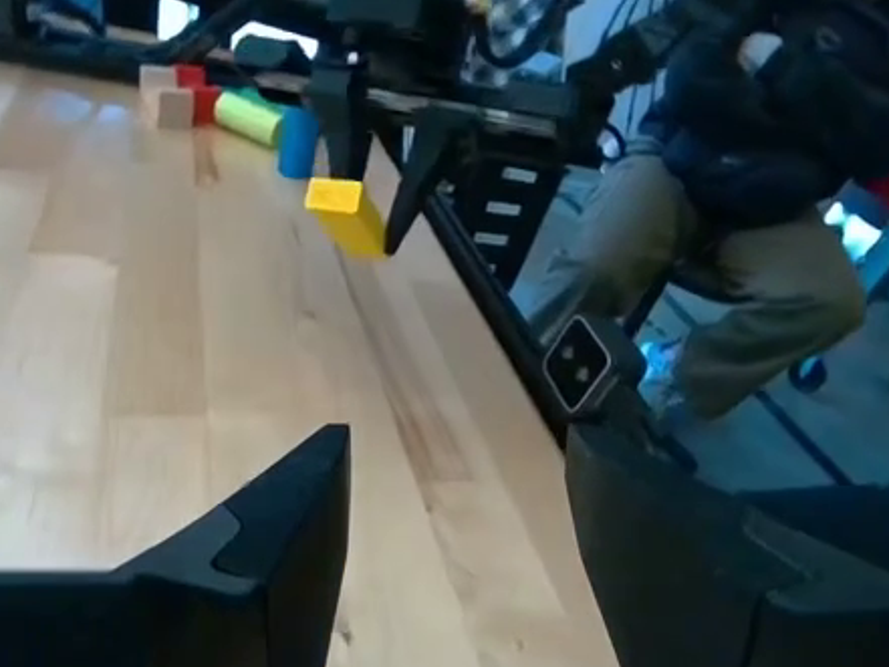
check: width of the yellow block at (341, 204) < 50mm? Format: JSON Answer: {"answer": true}
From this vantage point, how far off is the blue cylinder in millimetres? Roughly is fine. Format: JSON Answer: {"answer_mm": 524}
